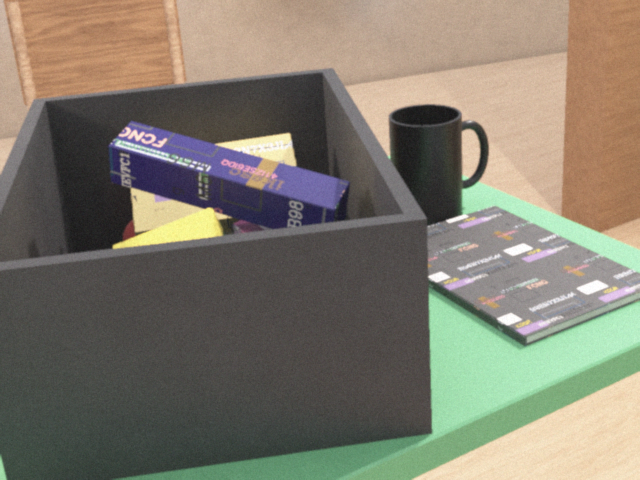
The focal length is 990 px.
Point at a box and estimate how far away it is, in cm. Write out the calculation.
Pixel: (225, 179)
Endpoints: (109, 149), (345, 215)
Apparent size = sqrt((345 - 109)**2 + (215 - 149)**2) = 245 px
Physical size ~ 19.9 cm
Distance = focal length * physical size / apparent size = 990 * 19.9 / 245 = 80.4 cm
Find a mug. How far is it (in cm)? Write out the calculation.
Pixel: (434, 157)
Endpoints: (425, 104), (460, 215)
Apparent size = sqrt((460 - 425)**2 + (215 - 104)**2) = 116 px
Physical size ~ 12.5 cm
Distance = focal length * physical size / apparent size = 990 * 12.5 / 116 = 106.7 cm
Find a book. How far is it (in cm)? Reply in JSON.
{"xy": [523, 275], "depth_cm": 90.8}
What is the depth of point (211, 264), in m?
0.634
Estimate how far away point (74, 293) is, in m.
0.629
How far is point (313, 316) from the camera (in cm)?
66.0
